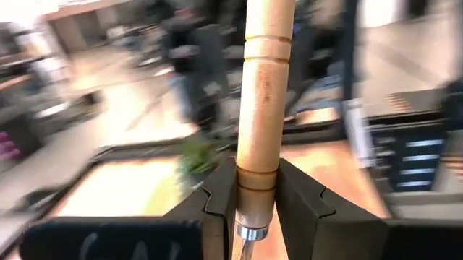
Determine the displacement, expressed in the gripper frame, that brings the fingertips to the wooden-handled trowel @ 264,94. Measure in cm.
right: 0.2 cm, then up: 3.8 cm, then back: 0.8 cm

